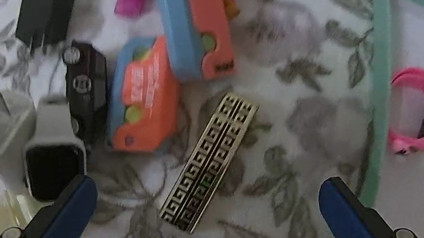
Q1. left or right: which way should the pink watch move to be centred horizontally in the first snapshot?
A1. left

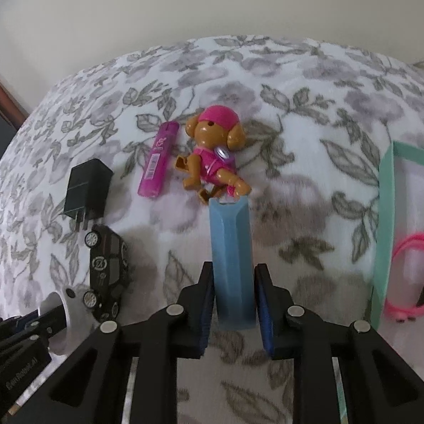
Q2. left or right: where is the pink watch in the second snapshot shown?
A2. right

